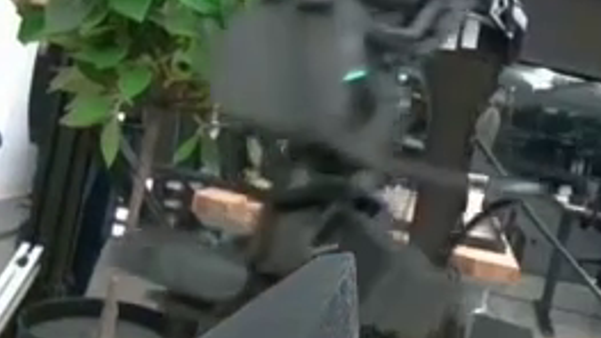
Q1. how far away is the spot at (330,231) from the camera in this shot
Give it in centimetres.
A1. 36.7

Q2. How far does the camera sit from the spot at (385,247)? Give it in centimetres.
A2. 35.3

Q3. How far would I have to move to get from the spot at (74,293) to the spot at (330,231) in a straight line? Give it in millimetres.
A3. 465

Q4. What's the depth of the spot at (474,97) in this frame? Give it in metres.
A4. 0.623

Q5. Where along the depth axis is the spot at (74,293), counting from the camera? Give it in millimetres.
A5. 765

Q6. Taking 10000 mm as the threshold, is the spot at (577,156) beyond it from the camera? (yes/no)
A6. no

